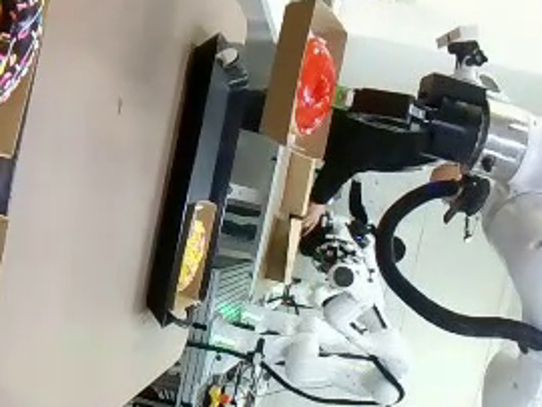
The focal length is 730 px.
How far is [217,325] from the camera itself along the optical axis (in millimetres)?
2830

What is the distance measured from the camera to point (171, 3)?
80.9 cm

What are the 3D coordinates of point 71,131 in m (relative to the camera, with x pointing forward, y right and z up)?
(0.585, -0.163, 0.062)

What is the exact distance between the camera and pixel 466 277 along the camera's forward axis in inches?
192.52

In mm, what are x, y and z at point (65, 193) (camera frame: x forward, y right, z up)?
(592, -171, 11)

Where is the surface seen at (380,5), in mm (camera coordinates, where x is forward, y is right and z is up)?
(4595, 723, 1292)

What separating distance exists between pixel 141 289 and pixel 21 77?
21.75 inches

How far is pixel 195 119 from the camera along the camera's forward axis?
36.66 inches

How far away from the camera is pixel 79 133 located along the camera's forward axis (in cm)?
60.0

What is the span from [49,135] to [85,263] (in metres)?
0.18

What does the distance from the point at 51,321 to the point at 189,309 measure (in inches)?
19.35

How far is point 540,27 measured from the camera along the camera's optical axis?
4306mm

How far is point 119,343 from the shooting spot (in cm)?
84.5

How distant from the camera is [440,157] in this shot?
0.79 meters

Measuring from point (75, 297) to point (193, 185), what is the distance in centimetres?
34.5

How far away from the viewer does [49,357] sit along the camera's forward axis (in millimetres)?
614
